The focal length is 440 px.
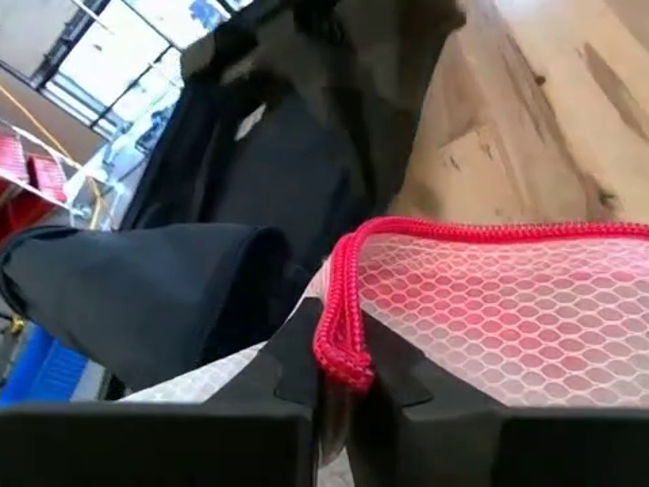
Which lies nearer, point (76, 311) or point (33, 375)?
point (76, 311)

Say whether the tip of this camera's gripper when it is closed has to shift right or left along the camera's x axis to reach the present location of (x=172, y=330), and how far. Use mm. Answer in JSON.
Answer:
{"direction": "left", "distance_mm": 93}

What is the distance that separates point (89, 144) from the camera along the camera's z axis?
3.549 m

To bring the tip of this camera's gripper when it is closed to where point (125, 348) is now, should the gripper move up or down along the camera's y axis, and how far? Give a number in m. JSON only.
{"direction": "down", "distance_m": 0.050}

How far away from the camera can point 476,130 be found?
0.313 metres

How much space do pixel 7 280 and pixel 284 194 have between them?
0.878ft

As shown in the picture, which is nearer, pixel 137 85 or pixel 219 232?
pixel 219 232

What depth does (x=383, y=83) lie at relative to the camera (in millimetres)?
183

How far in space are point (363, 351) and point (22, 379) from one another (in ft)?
8.490

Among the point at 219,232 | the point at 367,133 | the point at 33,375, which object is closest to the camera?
the point at 367,133

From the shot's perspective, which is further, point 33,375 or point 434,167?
point 33,375

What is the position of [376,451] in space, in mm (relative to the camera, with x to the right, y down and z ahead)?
(8, 33, 70)

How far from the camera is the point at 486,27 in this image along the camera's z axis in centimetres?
35.8

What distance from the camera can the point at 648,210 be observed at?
22.8cm

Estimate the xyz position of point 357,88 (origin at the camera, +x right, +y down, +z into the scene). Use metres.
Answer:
(0.014, -0.066, 0.189)

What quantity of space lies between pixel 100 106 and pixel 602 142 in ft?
12.396

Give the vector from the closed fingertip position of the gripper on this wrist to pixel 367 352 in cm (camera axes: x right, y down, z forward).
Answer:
(0.7, -0.1, -3.3)

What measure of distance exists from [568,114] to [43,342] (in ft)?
8.310

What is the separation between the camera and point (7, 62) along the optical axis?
2.912 meters

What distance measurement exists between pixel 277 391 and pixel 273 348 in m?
0.015

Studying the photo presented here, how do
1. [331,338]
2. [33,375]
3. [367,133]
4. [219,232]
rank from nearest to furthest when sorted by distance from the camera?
[331,338] < [367,133] < [219,232] < [33,375]

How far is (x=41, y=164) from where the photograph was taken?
3.224 meters

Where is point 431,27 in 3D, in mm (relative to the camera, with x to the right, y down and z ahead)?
(43, -87, 180)

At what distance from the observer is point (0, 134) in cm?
300.2

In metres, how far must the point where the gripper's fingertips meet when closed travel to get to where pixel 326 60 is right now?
0.127

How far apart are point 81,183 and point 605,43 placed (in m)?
3.865

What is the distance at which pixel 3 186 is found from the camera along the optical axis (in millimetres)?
2931
